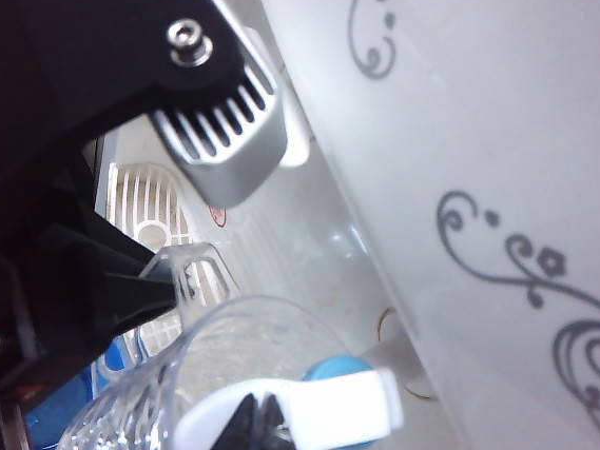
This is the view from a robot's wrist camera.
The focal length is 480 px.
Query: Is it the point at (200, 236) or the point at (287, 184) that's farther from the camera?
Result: The point at (200, 236).
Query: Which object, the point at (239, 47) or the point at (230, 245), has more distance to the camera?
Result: The point at (230, 245).
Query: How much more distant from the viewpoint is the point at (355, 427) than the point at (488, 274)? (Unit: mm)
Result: Approx. 24mm.
